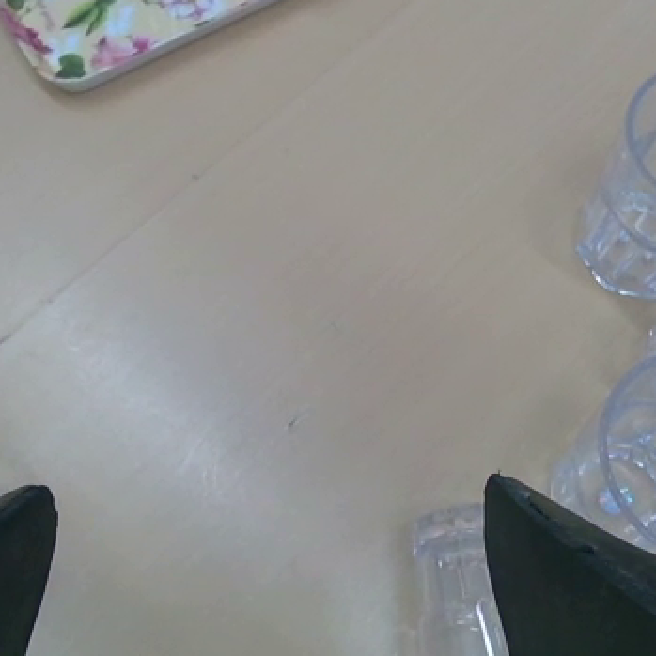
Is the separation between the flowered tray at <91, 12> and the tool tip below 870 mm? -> Yes
